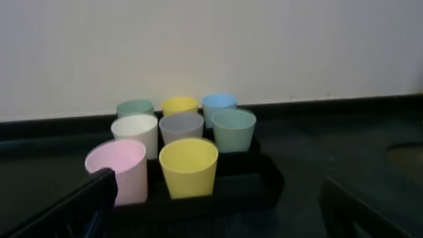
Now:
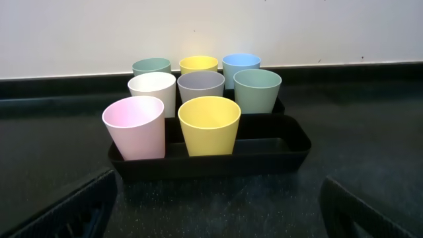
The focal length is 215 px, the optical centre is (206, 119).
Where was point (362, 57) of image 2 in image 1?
[328, 94]
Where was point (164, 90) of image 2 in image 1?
[147, 133]
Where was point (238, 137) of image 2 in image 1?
[218, 176]
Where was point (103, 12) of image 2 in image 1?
[88, 59]
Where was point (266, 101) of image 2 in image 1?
[242, 140]
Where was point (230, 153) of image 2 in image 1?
[210, 193]
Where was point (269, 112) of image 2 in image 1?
[247, 150]
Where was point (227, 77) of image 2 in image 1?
[207, 116]
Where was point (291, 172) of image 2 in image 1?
[269, 208]
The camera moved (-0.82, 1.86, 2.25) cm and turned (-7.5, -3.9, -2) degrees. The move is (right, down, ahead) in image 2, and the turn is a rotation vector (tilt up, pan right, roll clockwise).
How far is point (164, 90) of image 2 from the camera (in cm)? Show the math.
In image 1: (147, 133)
Lens distortion: small
With the camera's turn undone = (147, 133) rotated by (7.5, 3.9, 2) degrees = (162, 103)
Parallax in y = 103 - 90 = 13 px
Pixels from centre = 103 - 119 = -16 px
Depth = (focal length · move down - pixels from centre · move ahead) / parallax = (215 · 1.86 - (-16) · 2.25) / 13 = (399.9 - (-36)) / 13 = 435.9 / 13 = 33.5 cm
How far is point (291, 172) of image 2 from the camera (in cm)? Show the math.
In image 1: (269, 208)
Lens distortion: small
With the camera's turn undone = (269, 208) rotated by (7.5, 3.9, 2) degrees = (279, 180)
Parallax in x = 279 - 291 = -12 px
Pixels from centre = 279 - 206 = 73 px
Depth = (focal length · move right - pixels from centre · move ahead) / parallax = (215 · (-0.82) - 73 · 2.25) / (-12) = (-176.3 - 164.25) / (-12) = -340.55 / (-12) = 28.4 cm
